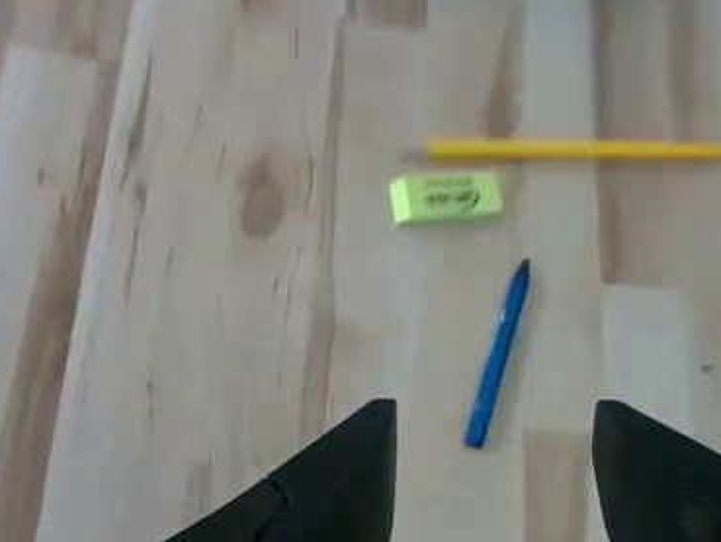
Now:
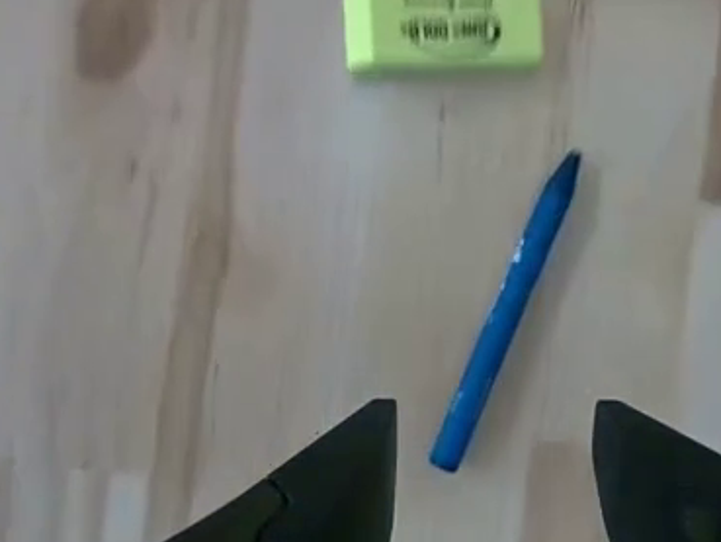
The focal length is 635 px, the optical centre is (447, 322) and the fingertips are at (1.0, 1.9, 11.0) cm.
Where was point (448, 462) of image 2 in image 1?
[475, 441]
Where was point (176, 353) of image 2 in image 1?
[307, 390]
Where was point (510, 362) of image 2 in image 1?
[506, 379]
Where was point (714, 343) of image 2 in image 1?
[623, 363]
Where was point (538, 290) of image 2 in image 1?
[516, 338]
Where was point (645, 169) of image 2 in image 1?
[567, 267]
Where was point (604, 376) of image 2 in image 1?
[561, 386]
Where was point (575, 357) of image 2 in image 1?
[543, 375]
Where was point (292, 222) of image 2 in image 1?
[369, 310]
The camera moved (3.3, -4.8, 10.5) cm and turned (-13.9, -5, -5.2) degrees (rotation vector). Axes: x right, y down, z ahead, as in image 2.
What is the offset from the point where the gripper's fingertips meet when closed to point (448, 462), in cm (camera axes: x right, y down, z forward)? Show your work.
Same point in image 1: (475, 441)
Lens distortion: small
Without the rotation = (475, 441) rotated by (13.9, 5, 5.2) degrees = (526, 290)
Disparity in y = 290 - 462 = -172 px
Pixels from centre = 290 - 322 = -32 px
Depth = (focal length × move down - pixels from centre × move ahead) / disparity = (635 × (-4.8) - (-32) × 10.5) / (-172) = (-3048 - (-336)) / (-172) = -2712 / (-172) = 15.8 cm
Right of the camera = (x - centre x) × depth / focal length = (448 - 447) × 15.8 / 635 = 0.0 cm
Down from the camera = (y - centre y) × depth / focal length = (462 - 322) × 15.8 / 635 = 3.5 cm
From the fingertips = (right, down, depth) - fingertips = (0.0, 3.5, 15.8) - (1.0, 1.9, 11.0) = (-1.0, 1.6, 4.8) cm
If I closed now, would that point be between the fingertips? no
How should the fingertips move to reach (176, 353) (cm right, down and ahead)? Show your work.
Same point in image 1: (307, 390)
Lens distortion: small
Without the rotation = (307, 390) rotated by (13.9, 5, 5.2) degrees = (365, 225)
Disparity in x = 365 - 176 = 189 px
Pixels from centre = 365 - 447 = -82 px
Depth = (focal length × move right - pixels from centre × move ahead) / disparity = (635 × 3.3 - (-82) × 10.5) / 189 = (2095.5 - (-861)) / 189 = 2956.5 / 189 = 15.6 cm
Right of the camera = (x - centre x) × depth / focal length = (176 - 447) × 15.6 / 635 = -6.7 cm
Down from the camera = (y - centre y) × depth / focal length = (353 - 322) × 15.6 / 635 = 0.8 cm
From the fingertips = (right, down, depth) - fingertips = (-6.7, 0.8, 15.6) - (1.0, 1.9, 11.0) = (-7.7, -1.1, 4.6) cm
If I closed now, would that point be between the fingertips? no
